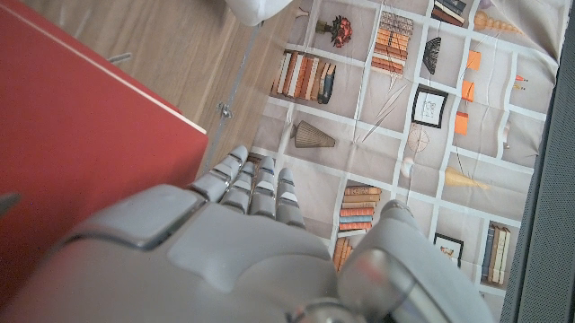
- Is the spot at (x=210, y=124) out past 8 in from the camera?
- Yes
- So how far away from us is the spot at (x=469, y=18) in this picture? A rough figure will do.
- Approximately 25 in.
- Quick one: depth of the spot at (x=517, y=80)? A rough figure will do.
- Its depth is about 25 in.
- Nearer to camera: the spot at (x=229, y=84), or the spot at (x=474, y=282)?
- That would be the spot at (x=229, y=84).
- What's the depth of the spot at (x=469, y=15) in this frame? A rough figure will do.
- 25 in or so.
